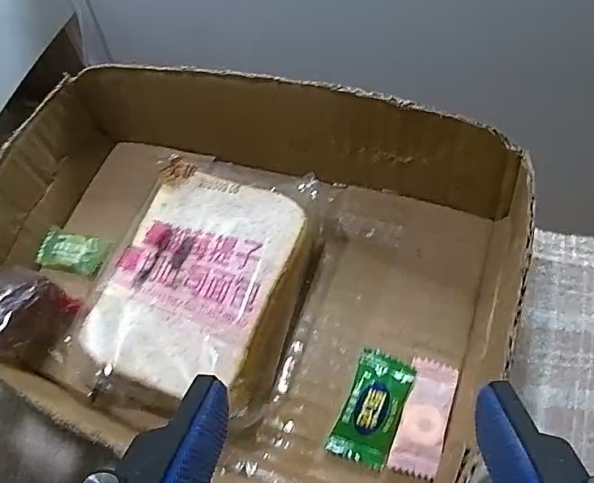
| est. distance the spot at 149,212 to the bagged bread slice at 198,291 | 5.3 cm |
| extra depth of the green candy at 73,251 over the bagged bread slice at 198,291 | 5.7 cm |
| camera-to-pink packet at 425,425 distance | 19.1 cm |
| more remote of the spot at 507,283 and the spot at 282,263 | the spot at 282,263 |
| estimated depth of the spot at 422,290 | 22.6 cm |
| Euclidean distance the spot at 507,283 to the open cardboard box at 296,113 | 12.8 cm |
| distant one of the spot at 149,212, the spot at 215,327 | the spot at 149,212 |
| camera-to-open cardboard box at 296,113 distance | 23.9 cm |
